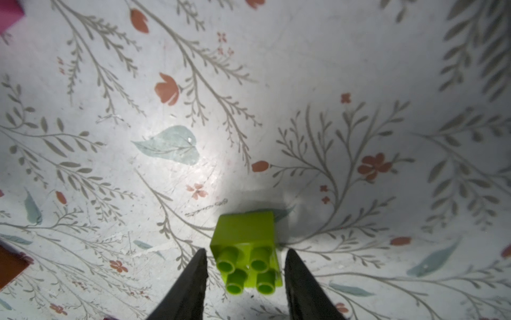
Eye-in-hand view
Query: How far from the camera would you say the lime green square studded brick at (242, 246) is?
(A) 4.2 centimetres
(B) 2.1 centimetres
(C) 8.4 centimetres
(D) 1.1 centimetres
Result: (C)
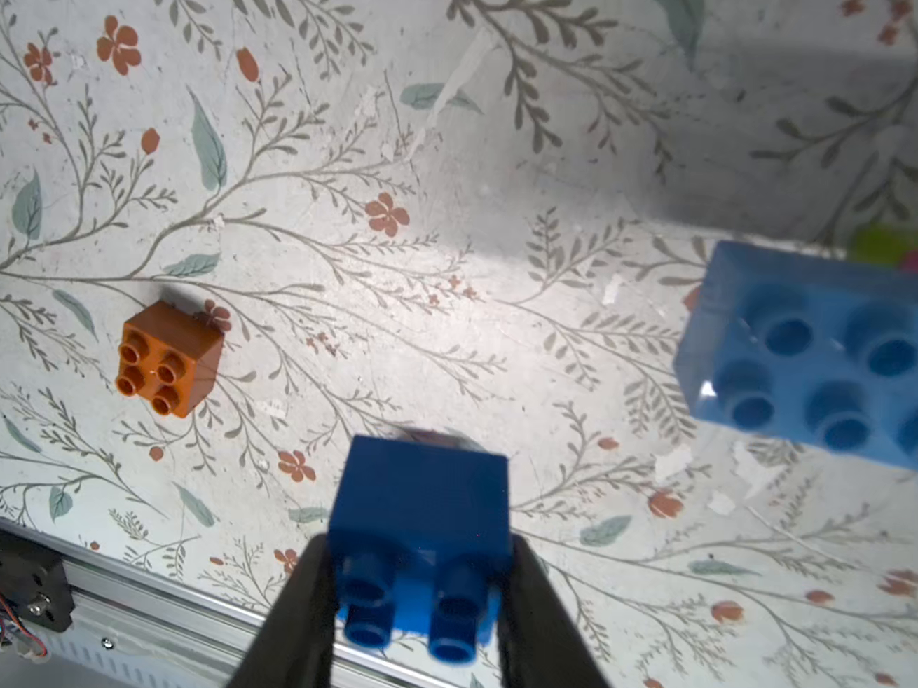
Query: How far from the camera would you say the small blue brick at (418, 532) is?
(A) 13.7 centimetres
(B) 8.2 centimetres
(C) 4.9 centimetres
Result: (B)
